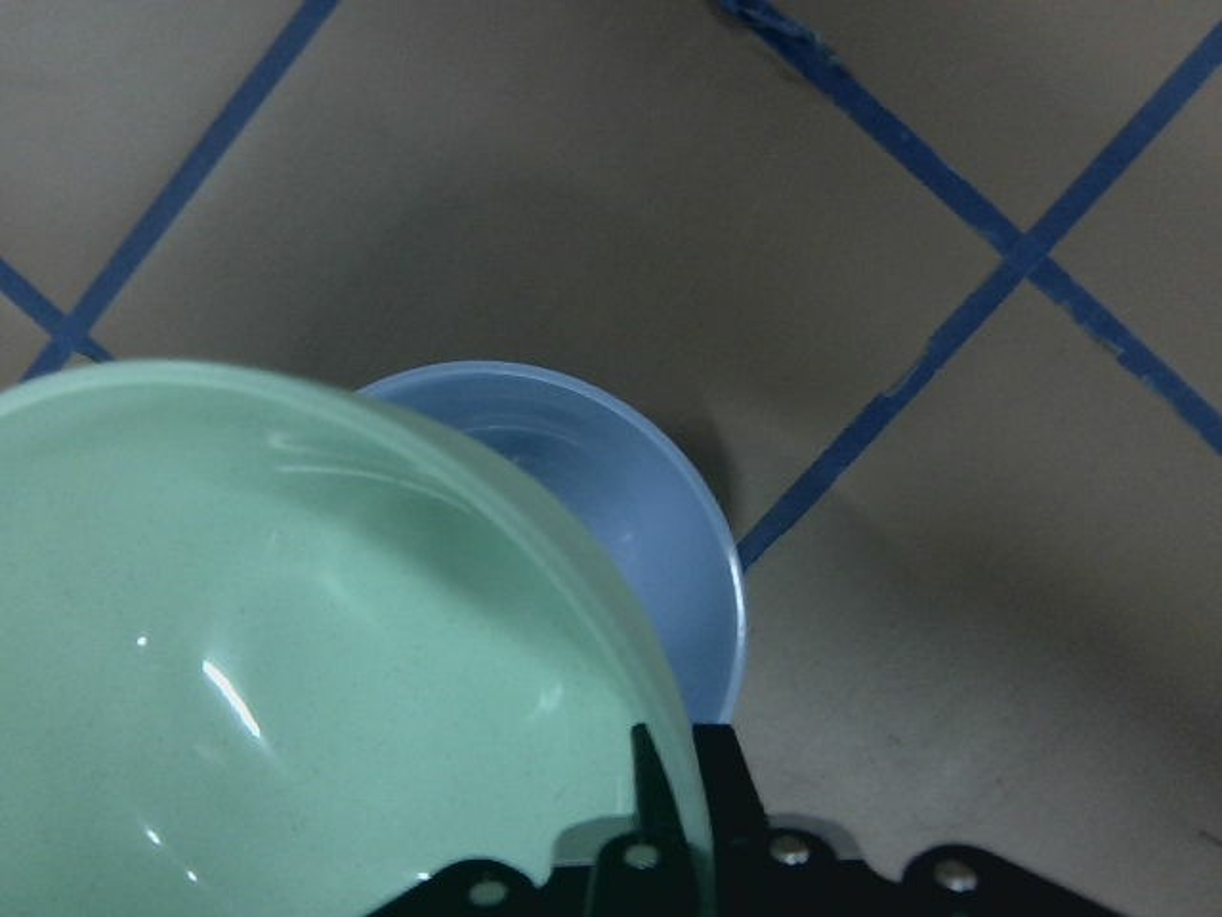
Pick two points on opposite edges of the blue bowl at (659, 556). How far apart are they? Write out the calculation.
True size: about 11.1 cm
Edge pixels: (460, 362), (746, 643)
Size in pixels = sqrt((746 - 460)^2 + (643 - 362)^2) = 401 px
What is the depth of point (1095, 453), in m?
0.303
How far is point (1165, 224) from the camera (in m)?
0.292
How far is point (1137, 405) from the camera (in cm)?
30.0
